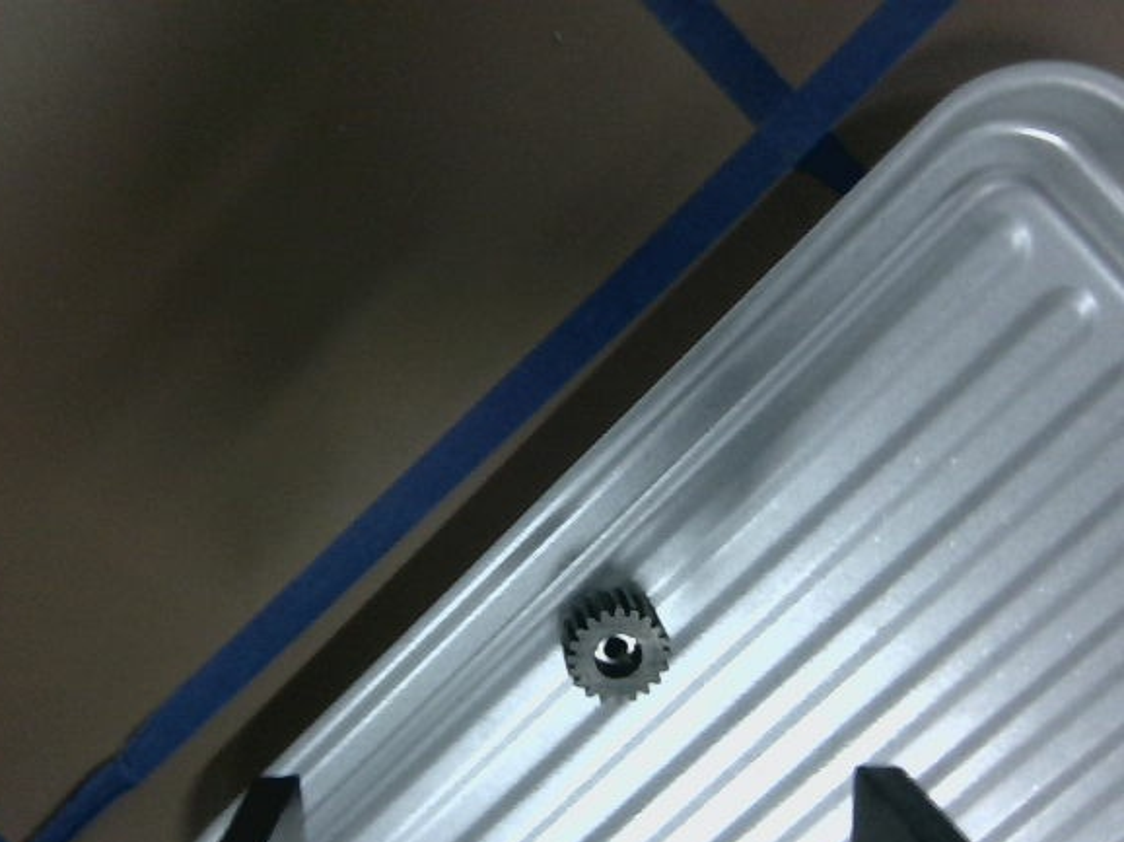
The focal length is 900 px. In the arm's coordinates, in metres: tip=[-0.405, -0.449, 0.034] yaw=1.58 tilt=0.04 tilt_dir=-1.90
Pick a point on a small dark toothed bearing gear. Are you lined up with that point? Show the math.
Small dark toothed bearing gear: pixel (615, 642)
Spot straight below the gripper: (567, 715)
Gap right in the picture ≈ 0.010 m
Gap up in the picture ≈ 0.018 m
Picture right, in the arm's axes = (cos(yaw), sin(yaw)) = (cos(1.58), sin(1.58)) = (-0.009, 1.000)
Picture up, in the arm's axes = (-sin(yaw), cos(yaw)) = (-1.000, -0.009)
Move = gap right · picture right + gap up · picture up = 0.010 · (-0.009, 1.000) + 0.018 · (-1.000, -0.009) = (-0.018, 0.010) m
New position = tip + move = (-0.405, -0.449) + (-0.018, 0.010) = (-0.423, -0.439) m
Distance to move = √((-0.018)² + 0.010²) = 0.021 m
Lined up (within 0.02 m)? 0.021 ≥ 0.02, so no
